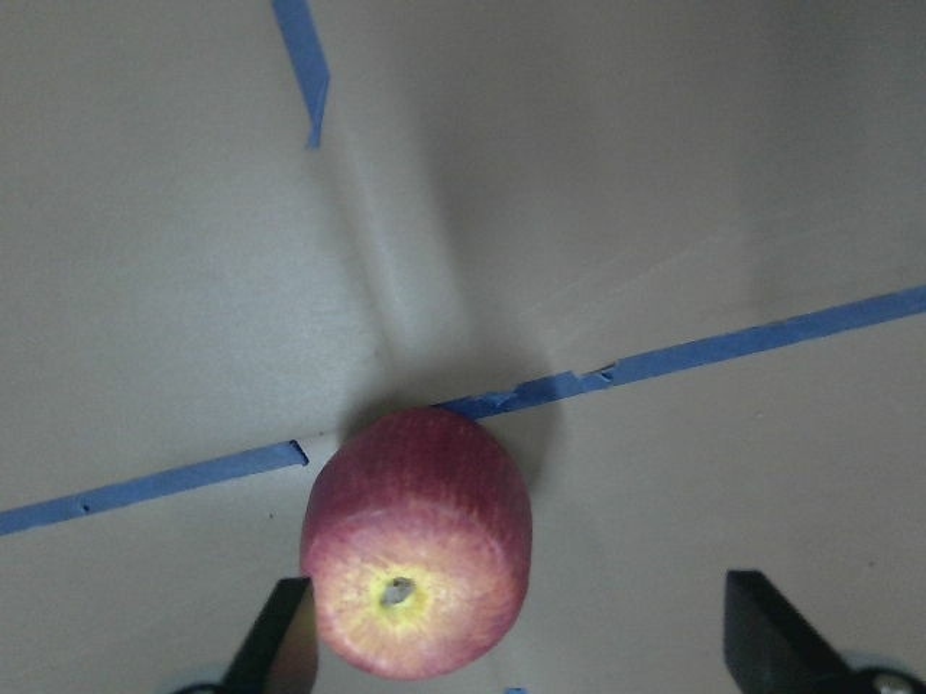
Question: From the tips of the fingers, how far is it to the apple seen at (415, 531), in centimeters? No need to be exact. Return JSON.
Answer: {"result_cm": 4}

